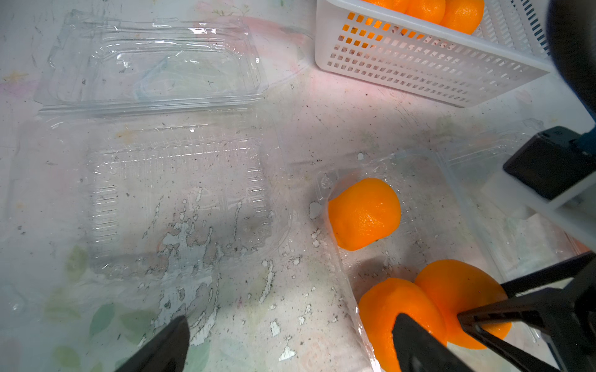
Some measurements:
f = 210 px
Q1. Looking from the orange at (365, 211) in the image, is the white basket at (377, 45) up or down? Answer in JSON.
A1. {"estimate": "up"}

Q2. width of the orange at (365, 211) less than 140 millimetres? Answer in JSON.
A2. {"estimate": true}

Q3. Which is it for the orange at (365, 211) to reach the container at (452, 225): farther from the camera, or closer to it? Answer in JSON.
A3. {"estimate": "farther"}

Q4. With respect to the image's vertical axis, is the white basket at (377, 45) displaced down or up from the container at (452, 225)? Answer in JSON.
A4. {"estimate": "up"}

